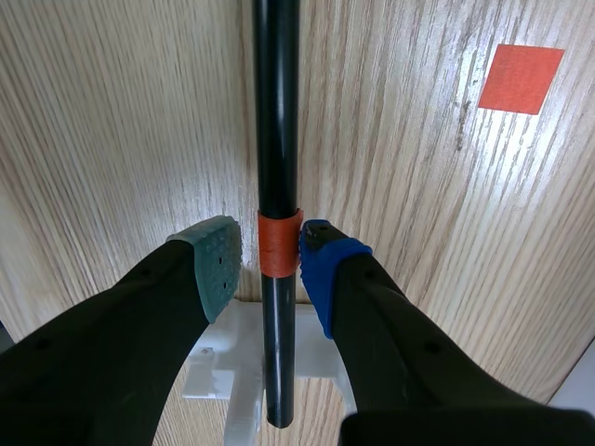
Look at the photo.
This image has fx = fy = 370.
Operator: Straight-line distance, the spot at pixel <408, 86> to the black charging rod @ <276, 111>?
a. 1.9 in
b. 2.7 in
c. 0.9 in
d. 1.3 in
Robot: a.
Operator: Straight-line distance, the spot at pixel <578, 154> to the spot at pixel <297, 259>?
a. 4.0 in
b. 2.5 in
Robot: a.
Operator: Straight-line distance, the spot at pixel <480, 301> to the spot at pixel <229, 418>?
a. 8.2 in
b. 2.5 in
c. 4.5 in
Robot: c.
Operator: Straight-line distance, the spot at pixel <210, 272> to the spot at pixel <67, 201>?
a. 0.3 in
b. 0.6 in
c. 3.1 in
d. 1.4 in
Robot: c.
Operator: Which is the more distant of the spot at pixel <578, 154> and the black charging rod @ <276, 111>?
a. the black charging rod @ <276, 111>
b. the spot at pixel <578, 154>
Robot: b.
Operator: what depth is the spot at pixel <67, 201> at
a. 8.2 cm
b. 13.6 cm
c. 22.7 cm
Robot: b.
